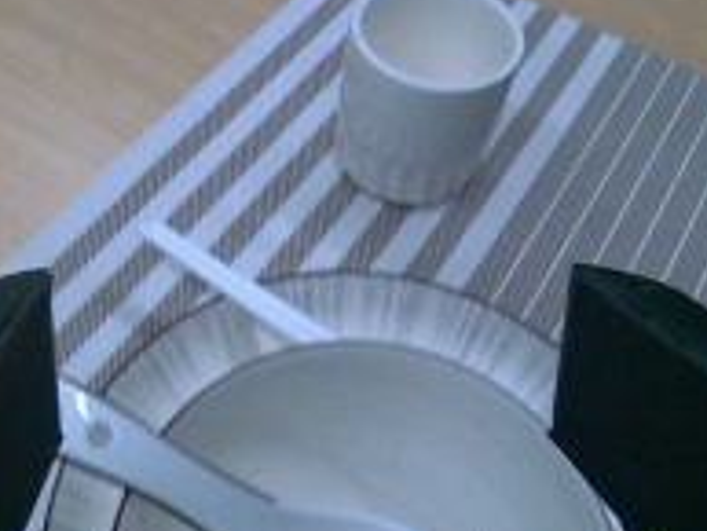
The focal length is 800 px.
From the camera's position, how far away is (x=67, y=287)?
0.29 meters

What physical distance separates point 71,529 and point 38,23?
0.26 metres

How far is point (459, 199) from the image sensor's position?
34.3cm

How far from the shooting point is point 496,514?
0.22 meters

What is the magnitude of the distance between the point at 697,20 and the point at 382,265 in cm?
23.4

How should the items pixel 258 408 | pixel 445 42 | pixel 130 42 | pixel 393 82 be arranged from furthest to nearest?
1. pixel 130 42
2. pixel 445 42
3. pixel 393 82
4. pixel 258 408

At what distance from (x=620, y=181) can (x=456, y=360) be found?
16.4 cm

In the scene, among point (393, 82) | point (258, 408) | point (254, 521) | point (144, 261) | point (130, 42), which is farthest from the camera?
point (130, 42)

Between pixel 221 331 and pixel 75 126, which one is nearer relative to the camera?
pixel 221 331

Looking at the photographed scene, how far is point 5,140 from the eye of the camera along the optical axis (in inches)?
13.00

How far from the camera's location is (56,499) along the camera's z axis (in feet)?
0.72

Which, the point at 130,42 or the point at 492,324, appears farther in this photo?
the point at 130,42

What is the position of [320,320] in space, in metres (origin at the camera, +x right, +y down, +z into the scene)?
(-0.011, 0.017, 0.247)

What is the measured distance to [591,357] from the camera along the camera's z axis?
95mm

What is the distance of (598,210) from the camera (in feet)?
1.15

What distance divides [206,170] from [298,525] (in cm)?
17.4

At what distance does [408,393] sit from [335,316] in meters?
0.03

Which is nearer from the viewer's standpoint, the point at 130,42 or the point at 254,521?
the point at 254,521

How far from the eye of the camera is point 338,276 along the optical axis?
0.25 meters

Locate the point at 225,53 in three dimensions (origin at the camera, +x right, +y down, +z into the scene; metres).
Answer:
(-0.062, -0.102, 0.378)

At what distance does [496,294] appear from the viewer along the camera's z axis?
0.32 meters

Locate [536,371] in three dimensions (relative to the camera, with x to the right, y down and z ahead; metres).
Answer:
(0.051, 0.030, 0.235)
